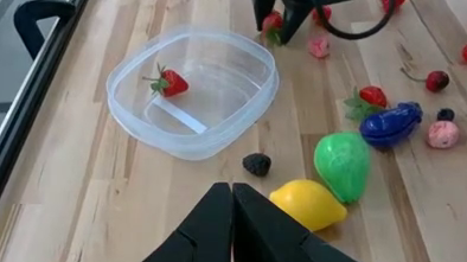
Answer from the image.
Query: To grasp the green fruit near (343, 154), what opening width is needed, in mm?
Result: ~45 millimetres
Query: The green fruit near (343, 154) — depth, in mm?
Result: ~331 millimetres
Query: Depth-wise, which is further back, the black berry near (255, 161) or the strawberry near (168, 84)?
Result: the strawberry
